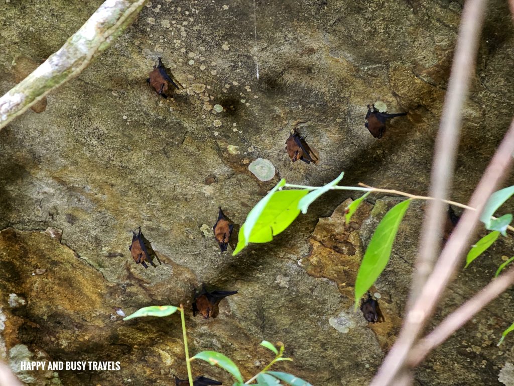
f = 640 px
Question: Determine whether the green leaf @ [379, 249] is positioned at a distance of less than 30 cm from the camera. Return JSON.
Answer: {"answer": false}

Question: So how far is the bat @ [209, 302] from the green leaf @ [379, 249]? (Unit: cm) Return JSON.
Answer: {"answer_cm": 59}

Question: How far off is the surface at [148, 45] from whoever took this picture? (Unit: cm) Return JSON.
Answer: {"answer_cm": 101}

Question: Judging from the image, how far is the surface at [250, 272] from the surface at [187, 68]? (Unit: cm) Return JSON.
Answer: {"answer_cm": 36}

